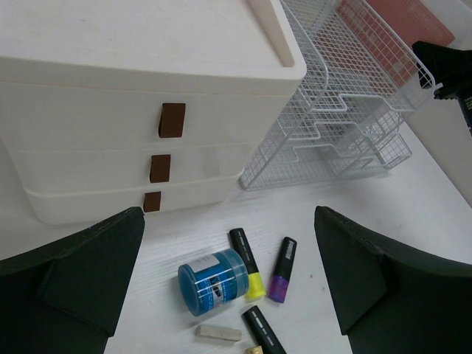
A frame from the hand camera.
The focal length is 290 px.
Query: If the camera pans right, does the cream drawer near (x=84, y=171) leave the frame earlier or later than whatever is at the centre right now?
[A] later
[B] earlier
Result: [B]
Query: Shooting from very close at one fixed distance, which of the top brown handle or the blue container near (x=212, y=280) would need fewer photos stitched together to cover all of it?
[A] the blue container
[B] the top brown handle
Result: [B]
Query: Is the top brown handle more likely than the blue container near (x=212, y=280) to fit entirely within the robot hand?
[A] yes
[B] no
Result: [A]
